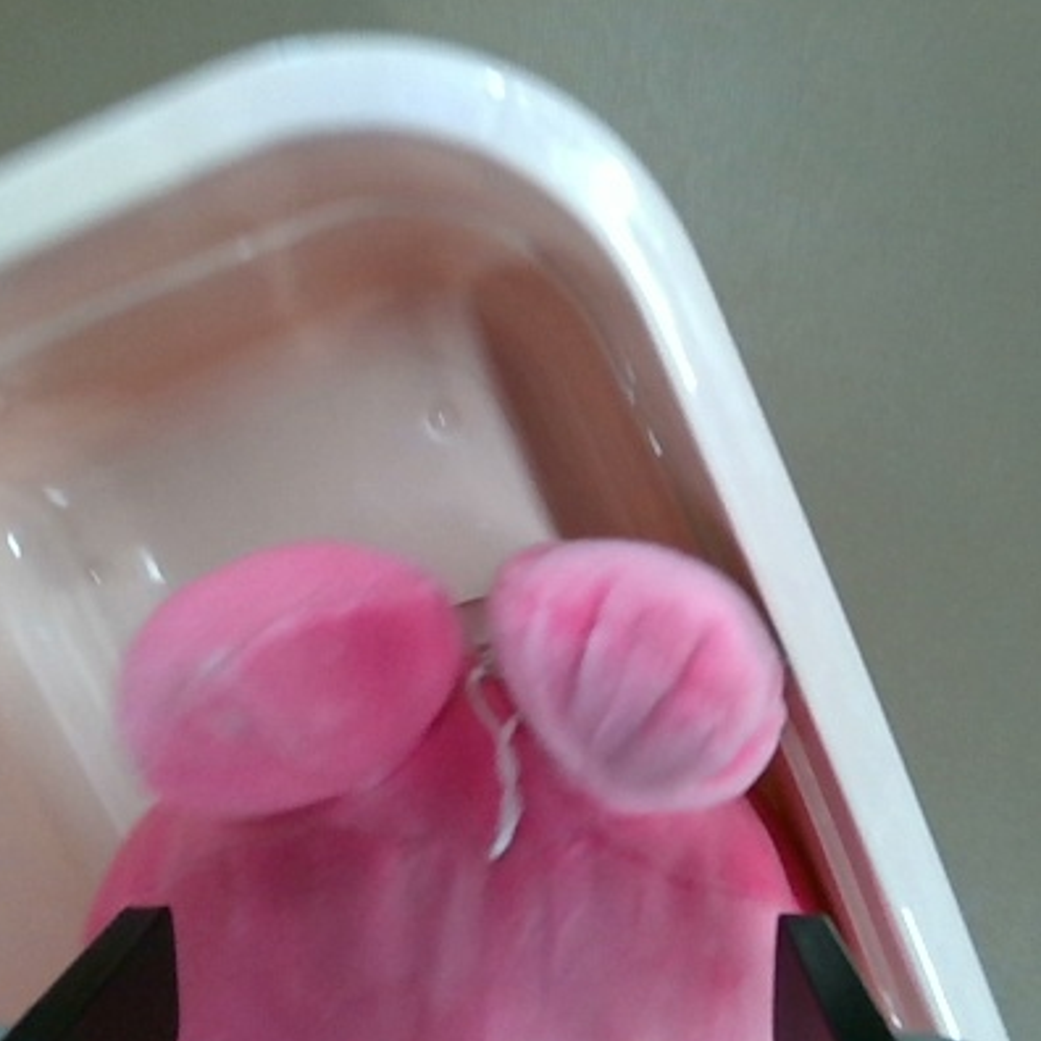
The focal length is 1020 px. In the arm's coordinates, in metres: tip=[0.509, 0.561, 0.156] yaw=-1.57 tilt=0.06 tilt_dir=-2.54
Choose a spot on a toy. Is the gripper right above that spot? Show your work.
Toy: at (471, 1013)
Going straight down, the gripper lands at: (489, 870)
Error right in the picture ≈ -0.003 m
Error up in the picture ≈ -0.025 m
Picture right, in the arm's axes = (cos(yaw), sin(yaw)) = (cos(-1.57), sin(-1.57)) = (0.001, -1.000)
Picture up, in the arm's axes = (-sin(yaw), cos(yaw)) = (1.000, 0.001)
Move = error right × picture right + error up × picture up = -0.003 × (0.001, -1.000) + (-0.025) × (1.000, 0.001) = (-0.025, 0.003) m
Target = tip + move = (0.509, 0.561) + (-0.025, 0.003) = (0.484, 0.564) m
Length of the move = √((-0.025)² + 0.003²) = 0.025 m
Lined up (within 0.02 m)? 0.025 ≥ 0.02, so no
